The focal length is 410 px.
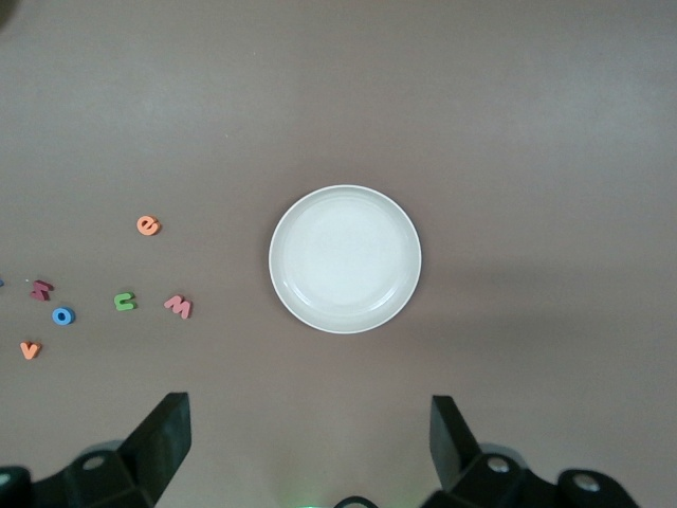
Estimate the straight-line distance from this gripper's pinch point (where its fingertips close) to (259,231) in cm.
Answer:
41.0

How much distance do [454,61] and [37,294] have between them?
24.97 inches

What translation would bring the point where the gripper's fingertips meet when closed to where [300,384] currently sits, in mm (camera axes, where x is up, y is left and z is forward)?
(-129, 48, 435)

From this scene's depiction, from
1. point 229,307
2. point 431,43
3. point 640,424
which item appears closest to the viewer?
point 431,43

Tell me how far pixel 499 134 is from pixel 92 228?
0.554 metres

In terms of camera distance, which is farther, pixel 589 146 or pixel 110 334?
pixel 110 334

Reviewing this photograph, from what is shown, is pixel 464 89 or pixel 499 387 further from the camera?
pixel 499 387

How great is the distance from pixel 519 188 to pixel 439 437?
1.577ft

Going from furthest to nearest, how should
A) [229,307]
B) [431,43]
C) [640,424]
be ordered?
[640,424] > [229,307] > [431,43]

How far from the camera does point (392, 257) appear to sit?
555 mm

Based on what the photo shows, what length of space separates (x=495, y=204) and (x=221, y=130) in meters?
0.373

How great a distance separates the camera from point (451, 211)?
1.799 feet

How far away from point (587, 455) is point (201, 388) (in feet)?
1.964

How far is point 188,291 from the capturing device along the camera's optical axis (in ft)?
1.860

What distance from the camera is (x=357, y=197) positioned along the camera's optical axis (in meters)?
0.531

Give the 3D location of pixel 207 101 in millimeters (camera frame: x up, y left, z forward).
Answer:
(196, 169, 516)

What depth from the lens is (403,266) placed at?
21.74 inches

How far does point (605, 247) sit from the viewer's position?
1.841ft

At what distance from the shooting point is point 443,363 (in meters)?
0.594

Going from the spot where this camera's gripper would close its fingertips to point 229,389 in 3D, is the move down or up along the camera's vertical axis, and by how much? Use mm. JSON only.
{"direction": "down", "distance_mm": 138}

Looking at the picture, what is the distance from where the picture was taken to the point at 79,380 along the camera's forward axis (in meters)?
0.593

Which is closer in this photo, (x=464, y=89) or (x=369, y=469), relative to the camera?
(x=464, y=89)

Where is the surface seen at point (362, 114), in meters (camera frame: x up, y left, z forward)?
(0.180, -0.027, 0.522)

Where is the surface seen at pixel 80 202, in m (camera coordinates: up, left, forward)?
(0.070, 0.346, 0.539)

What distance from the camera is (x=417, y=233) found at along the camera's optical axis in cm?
55.4

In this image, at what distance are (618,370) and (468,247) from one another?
301 mm

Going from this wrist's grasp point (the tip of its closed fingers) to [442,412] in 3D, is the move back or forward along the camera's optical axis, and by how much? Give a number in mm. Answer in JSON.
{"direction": "back", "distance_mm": 31}
